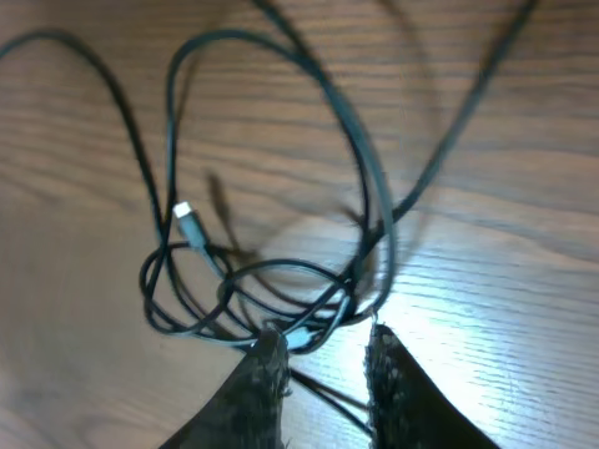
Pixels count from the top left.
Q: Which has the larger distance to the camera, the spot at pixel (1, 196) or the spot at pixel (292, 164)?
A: the spot at pixel (1, 196)
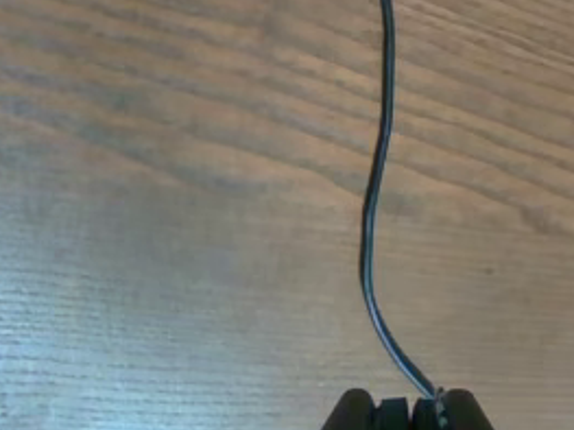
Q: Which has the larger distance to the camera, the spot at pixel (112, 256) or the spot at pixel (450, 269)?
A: the spot at pixel (450, 269)
